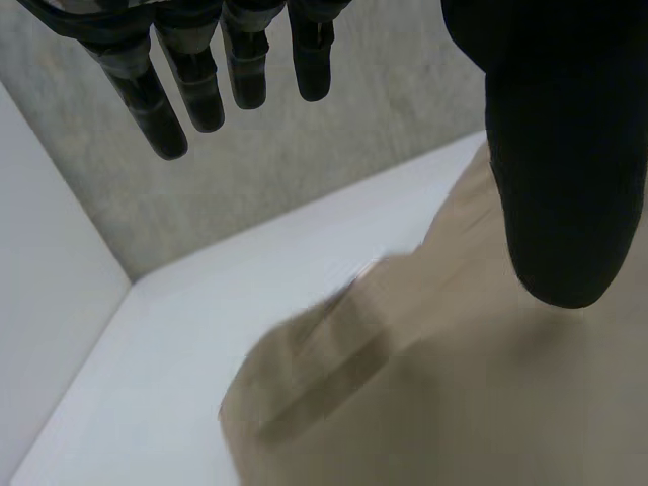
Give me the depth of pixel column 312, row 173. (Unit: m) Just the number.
0.75
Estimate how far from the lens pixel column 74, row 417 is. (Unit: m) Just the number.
0.40
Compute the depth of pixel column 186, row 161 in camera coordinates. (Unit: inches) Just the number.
28
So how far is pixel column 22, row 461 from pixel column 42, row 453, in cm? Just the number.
2
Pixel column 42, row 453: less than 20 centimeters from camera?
no
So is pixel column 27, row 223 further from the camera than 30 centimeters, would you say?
yes
